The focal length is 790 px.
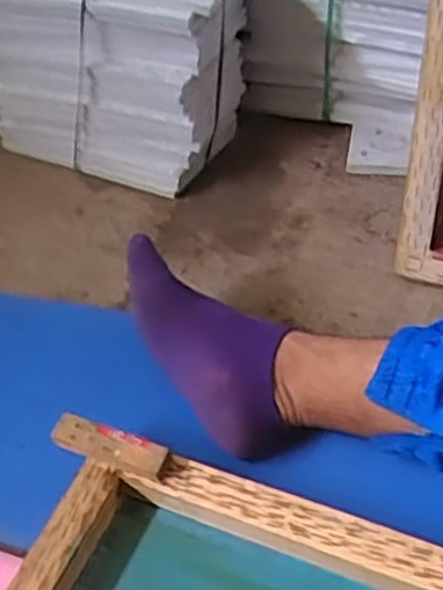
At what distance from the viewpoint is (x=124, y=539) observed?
65.3 centimetres

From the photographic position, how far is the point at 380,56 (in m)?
0.943

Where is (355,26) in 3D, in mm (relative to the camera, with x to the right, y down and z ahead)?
(158, -317, 940)

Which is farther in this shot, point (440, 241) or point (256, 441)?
point (440, 241)

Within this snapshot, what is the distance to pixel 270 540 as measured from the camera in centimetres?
62.7

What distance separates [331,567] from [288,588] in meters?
0.038

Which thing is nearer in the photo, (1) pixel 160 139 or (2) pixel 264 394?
(2) pixel 264 394

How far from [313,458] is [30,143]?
1.900 feet

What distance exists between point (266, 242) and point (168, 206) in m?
0.133

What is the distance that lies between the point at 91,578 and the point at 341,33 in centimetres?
68.0

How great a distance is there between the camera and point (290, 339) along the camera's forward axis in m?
0.690

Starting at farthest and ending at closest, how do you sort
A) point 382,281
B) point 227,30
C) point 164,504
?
1. point 227,30
2. point 382,281
3. point 164,504

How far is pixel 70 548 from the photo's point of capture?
618 mm

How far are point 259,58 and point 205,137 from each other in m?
0.137

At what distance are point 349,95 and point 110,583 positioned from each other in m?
0.652

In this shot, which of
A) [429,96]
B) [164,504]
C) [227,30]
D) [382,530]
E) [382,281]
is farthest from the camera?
[227,30]

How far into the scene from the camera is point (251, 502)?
623 mm

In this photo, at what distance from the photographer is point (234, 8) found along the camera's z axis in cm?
92.6

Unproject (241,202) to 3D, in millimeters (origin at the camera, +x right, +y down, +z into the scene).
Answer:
(24, -111, 949)

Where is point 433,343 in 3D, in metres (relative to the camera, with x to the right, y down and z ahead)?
(0.165, 0.038, 0.612)

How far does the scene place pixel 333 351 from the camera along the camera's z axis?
0.665 m

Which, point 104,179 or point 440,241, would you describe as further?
point 104,179

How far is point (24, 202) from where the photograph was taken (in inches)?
38.68
